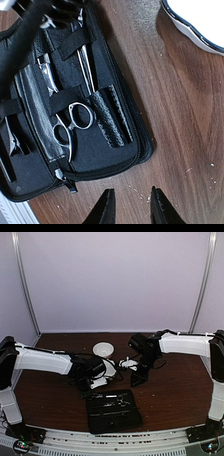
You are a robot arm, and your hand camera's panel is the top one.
In the wrist camera view, aligning the jaws with the white bowl at column 221, row 23 takes a move of 61 millimeters right and 108 millimeters up.
The remaining forward travel before the fingers are even with the white bowl at column 221, row 23 is 40 millimeters.
